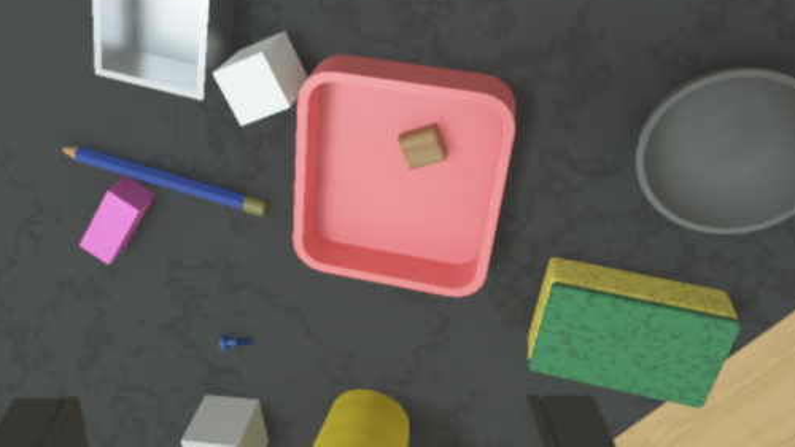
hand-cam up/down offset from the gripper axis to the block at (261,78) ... Up: 11mm
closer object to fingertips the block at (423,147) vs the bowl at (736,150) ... The block
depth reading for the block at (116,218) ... 421mm
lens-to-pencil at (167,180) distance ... 413mm
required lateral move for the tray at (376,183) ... Right
